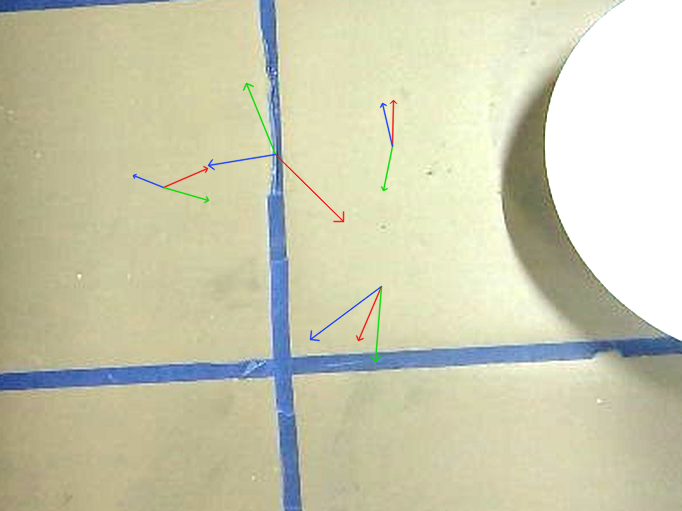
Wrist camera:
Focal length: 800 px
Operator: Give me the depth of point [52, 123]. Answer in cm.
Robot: 48.1
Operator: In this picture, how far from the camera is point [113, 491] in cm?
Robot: 44.1
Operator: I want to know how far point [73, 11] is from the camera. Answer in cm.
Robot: 49.6
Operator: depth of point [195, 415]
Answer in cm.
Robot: 45.2
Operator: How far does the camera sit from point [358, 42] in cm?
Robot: 50.2
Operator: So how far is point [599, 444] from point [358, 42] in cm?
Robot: 27.6
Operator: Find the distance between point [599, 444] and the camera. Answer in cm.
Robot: 46.3
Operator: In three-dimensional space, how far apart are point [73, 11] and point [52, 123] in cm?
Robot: 7.7
